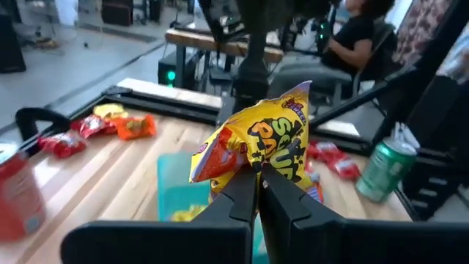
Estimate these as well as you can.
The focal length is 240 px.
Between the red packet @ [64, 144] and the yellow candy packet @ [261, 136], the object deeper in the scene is the red packet.
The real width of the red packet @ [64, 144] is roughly 4.8cm.
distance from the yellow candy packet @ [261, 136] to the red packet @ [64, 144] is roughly 47.0cm
